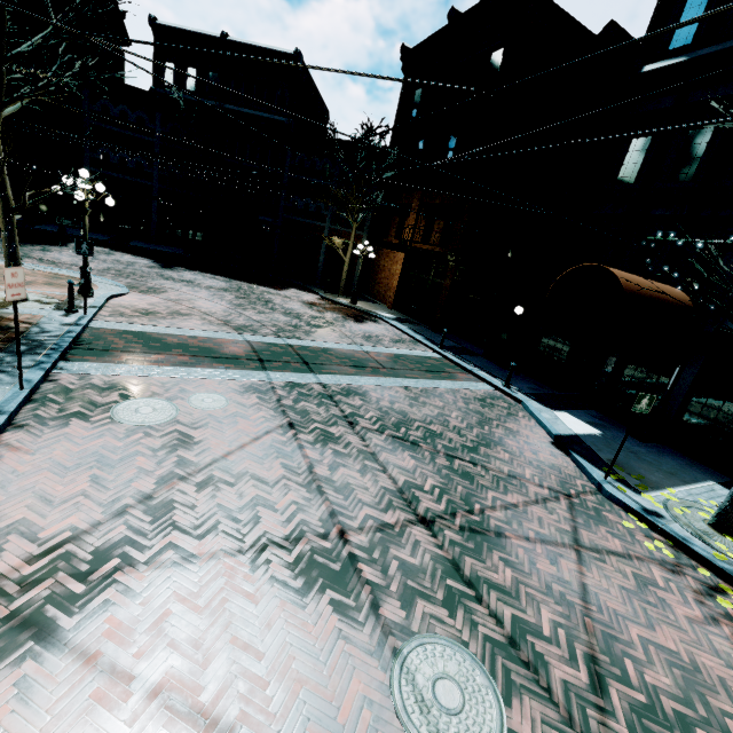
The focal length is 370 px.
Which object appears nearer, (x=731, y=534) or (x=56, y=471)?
(x=56, y=471)

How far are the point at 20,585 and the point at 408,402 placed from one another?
25.2ft

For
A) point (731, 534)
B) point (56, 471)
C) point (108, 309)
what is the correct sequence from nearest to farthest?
point (56, 471) < point (731, 534) < point (108, 309)

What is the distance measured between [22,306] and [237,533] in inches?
381

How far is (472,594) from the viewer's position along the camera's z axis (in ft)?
14.4

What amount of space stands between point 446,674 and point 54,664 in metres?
3.31

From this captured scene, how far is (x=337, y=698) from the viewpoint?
122 inches

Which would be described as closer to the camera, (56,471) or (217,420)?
(56,471)

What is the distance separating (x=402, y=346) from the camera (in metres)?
15.3

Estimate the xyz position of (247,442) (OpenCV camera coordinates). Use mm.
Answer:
(-2040, 1311, 6309)

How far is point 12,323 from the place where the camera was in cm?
849

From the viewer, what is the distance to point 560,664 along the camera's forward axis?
150 inches

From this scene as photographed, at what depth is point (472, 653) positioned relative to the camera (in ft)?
12.1

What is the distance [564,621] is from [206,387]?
23.8 feet

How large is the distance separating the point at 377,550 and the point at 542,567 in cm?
236

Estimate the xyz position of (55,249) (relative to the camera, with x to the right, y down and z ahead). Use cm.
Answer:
(-1558, -588, 1836)

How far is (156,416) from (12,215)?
749cm

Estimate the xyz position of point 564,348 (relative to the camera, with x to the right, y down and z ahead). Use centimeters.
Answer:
(722, -65, 1339)

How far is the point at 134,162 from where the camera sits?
25.5m

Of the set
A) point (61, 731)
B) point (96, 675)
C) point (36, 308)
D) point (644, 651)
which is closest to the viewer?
point (61, 731)

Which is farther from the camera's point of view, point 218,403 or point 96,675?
point 218,403

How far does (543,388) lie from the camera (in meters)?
13.4

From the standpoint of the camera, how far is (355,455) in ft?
22.0
